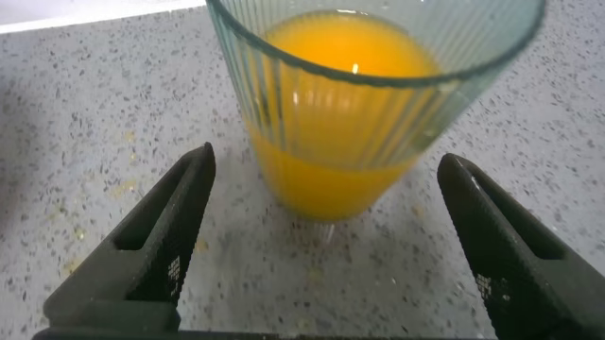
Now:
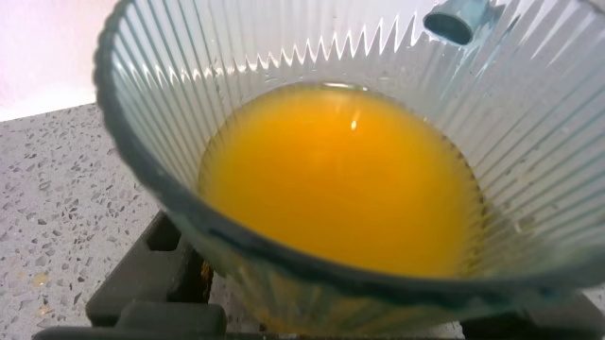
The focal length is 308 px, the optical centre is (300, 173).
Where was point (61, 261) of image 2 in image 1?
[142, 126]
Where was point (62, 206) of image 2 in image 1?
[140, 89]
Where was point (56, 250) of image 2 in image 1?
[138, 119]
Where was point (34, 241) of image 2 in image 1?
[122, 111]
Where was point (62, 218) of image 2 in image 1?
[140, 98]
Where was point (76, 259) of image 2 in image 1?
[152, 126]
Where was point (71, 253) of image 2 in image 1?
[148, 122]
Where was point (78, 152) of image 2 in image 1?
[149, 51]
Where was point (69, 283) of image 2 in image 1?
[148, 141]
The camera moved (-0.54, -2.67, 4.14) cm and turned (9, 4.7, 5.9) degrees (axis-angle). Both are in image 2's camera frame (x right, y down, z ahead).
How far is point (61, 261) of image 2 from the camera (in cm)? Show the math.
Same point in image 1: (142, 126)
Lens distortion: small
Corrected for the turn = (142, 126) rotated by (-9, -4.7, -5.9) degrees = (108, 192)
Disparity in y = 192 - 261 = -69 px
Pixels from centre = 192 - 173 = 19 px
Depth = (focal length × move down - pixels from centre × move ahead) / disparity = (308 × (-2.67) - 19 × 4.14) / (-69) = (-822.36 - 78.66) / (-69) = -901.02 / (-69) = 13.1 cm
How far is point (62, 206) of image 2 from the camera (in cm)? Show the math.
Same point in image 1: (140, 89)
Lens distortion: small
Corrected for the turn = (140, 89) rotated by (-9, -4.7, -5.9) degrees = (106, 155)
Disparity in y = 155 - 206 = -51 px
Pixels from centre = 155 - 173 = -18 px
Depth = (focal length × move down - pixels from centre × move ahead) / disparity = (308 × (-2.67) - (-18) × 4.14) / (-51) = (-822.36 - (-74.52)) / (-51) = -747.84 / (-51) = 14.7 cm
